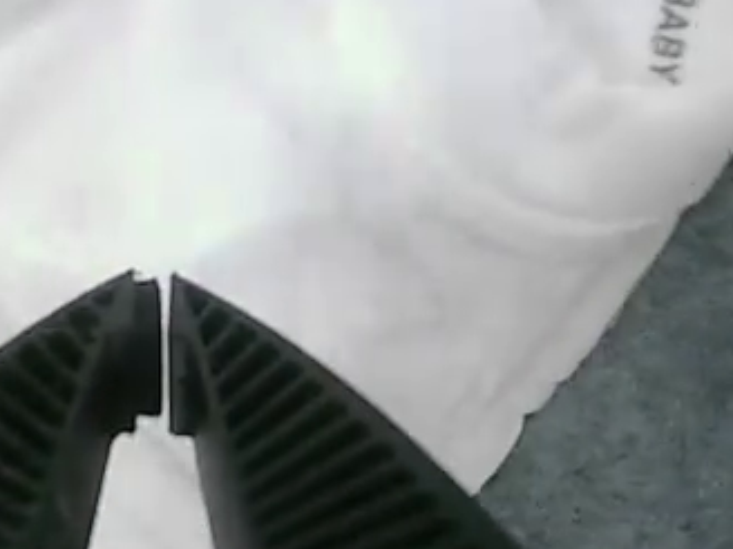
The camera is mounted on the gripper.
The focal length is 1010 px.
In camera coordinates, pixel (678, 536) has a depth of 19.7 cm.
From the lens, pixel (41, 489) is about 9.2 cm away.
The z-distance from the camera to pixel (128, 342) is 11.8 cm.
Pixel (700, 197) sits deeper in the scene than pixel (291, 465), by 7.3 cm.
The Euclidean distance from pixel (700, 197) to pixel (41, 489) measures 11.9 cm.
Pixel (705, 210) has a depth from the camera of 17.3 cm.
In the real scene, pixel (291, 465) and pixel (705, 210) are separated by 10.0 cm, point to point.
